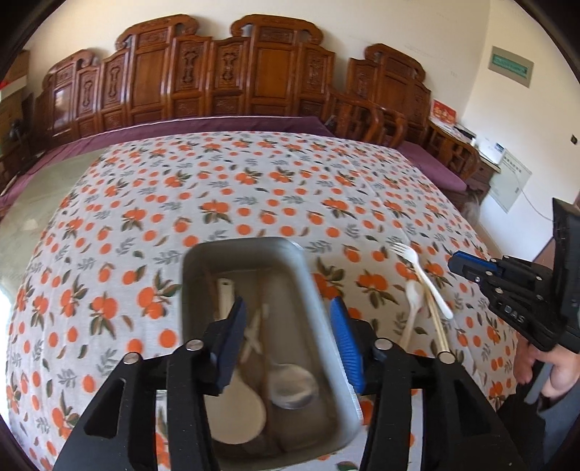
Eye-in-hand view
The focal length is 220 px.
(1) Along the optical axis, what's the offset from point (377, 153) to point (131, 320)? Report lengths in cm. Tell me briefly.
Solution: -43.9 centimetres, approximately.
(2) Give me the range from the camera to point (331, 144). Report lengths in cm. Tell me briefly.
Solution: 59.8 centimetres, roughly.
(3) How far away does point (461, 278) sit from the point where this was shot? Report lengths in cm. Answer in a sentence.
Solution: It's 31.7 centimetres away.
